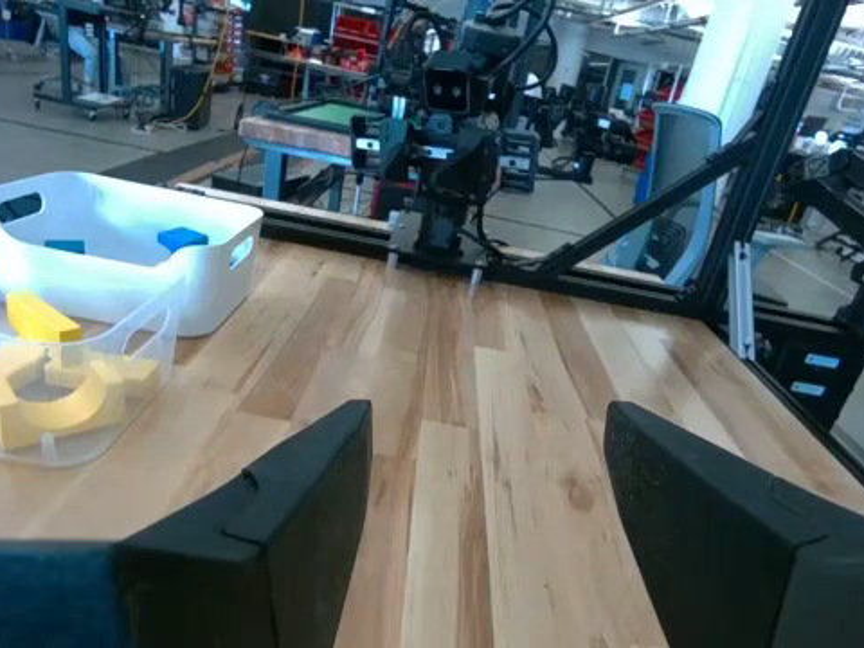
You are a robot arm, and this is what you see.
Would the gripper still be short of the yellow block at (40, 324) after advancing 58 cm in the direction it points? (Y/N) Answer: N
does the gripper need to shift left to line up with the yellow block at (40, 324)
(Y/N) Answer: Y
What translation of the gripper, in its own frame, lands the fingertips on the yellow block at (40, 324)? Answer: left by 27.5 cm, then down by 7.0 cm, then forward by 25.6 cm
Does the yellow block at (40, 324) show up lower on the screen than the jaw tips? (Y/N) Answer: N
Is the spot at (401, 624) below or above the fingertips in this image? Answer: below
